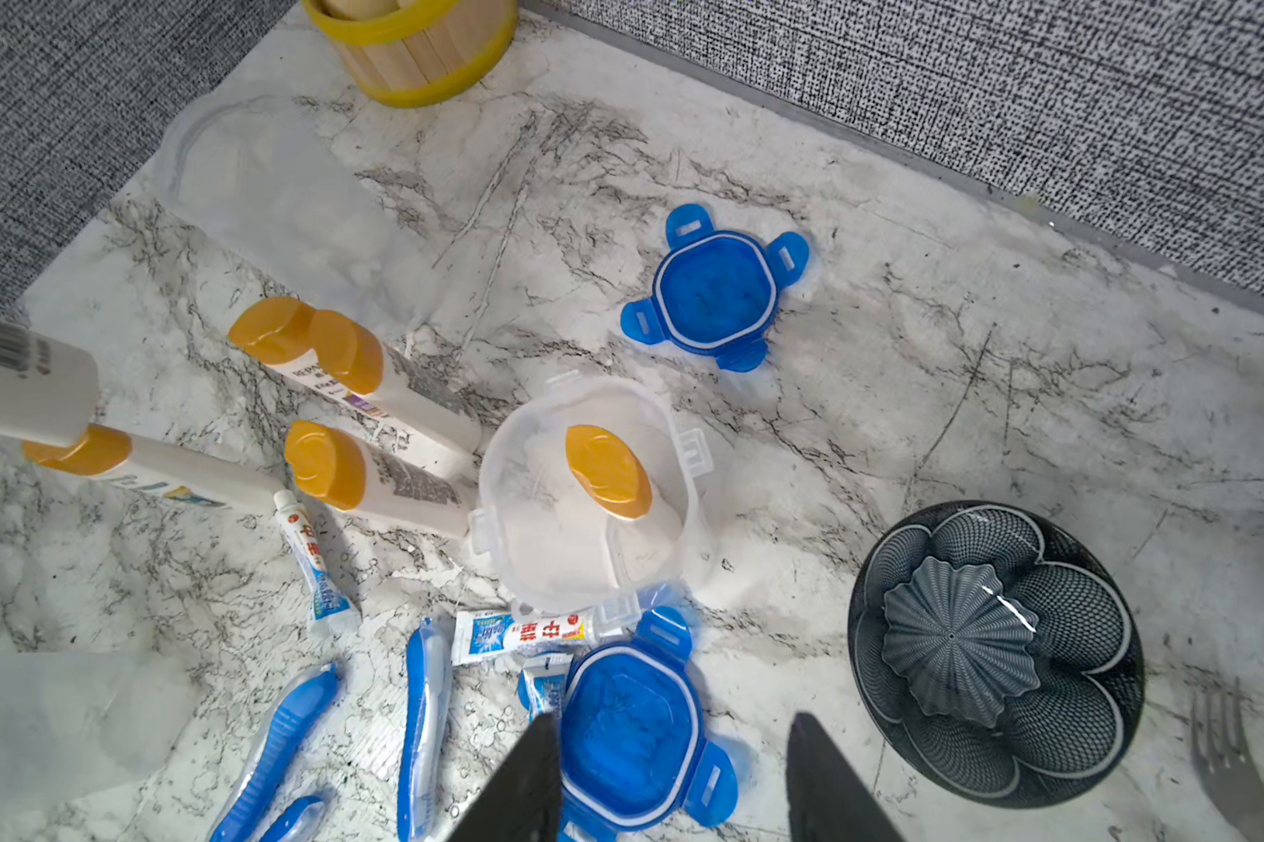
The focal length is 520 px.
Query: How far is the toothpaste tube seen at x=335, y=612 from where the picture was taken? I need it in meters.
Result: About 0.324 m.
Query: Need depth of the metal fork from the camera. I need it in meters.
Result: Its depth is about 0.248 m.
Query: Let's figure out how wide the dark grey flower-shaped dish is. I need it in meters.
Result: It's about 0.115 m across.
Query: Estimate the camera's range to the lid seen at x=324, y=454. I need it in meters.
Result: I'd estimate 0.230 m.
Query: How far would I have to move to get from the lid seen at x=324, y=454 to the dark grey flower-shaped dish seen at x=1018, y=742 in a straight line? I need it in meters.
Result: About 0.331 m, straight-line.
